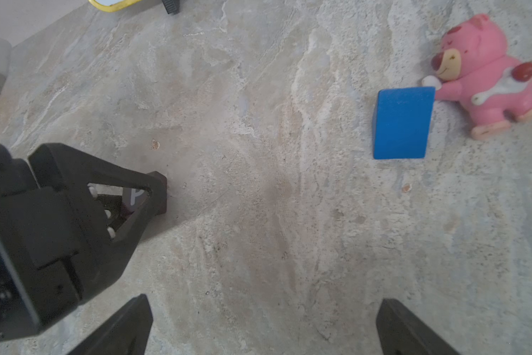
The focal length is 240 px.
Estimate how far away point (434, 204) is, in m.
0.142
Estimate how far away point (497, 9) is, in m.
0.175
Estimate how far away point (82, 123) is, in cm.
26.4
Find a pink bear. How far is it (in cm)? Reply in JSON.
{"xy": [485, 75], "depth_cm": 13.3}
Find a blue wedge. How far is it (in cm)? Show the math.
Position in the image: (402, 122)
Endpoints: (403, 88), (403, 158)
Apparent size = 158 - 88 = 70 px
Physical size ~ 4.1 cm
Distance = focal length * physical size / apparent size = 240 * 4.1 / 70 = 14.1 cm
